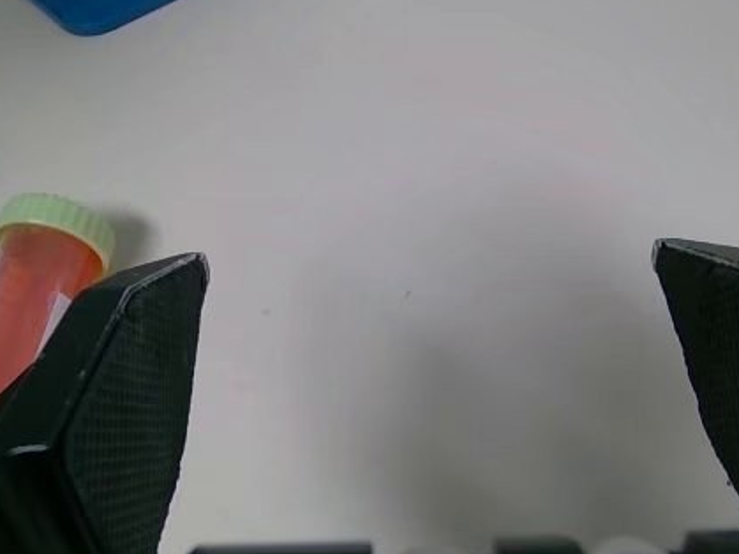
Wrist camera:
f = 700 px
How far back from the lens is pixel (522, 355)? -> Approximately 200 mm.
Tell me which of pixel (309, 390) and pixel (734, 366) is more distant from the lens. -> Pixel (309, 390).
Estimate, in the real 3D scene, the distance from pixel (494, 306) to pixel (522, 355). -> Approximately 19 mm.
What's the camera's distance to pixel (353, 471)? -> Approximately 182 mm.
Which lies at the greater depth: pixel (494, 306) or pixel (729, 436)? -> Pixel (494, 306).
Now find how far pixel (309, 390) is from pixel (729, 436). -> Approximately 129 mm.
What distance is pixel (454, 320) from the camera at? -> Approximately 210 mm.
